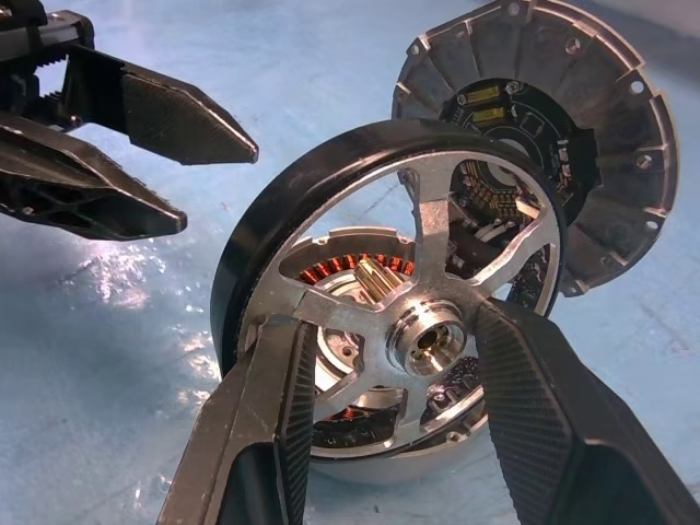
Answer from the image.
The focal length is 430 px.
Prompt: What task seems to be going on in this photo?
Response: assembling or disassembling a motor

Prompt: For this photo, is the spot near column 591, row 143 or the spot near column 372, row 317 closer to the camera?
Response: the spot near column 372, row 317

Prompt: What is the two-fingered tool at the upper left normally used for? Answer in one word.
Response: gripping

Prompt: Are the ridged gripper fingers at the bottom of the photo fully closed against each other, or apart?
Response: apart, partly open

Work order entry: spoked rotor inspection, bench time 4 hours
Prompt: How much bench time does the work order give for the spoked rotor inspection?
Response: 4 hours

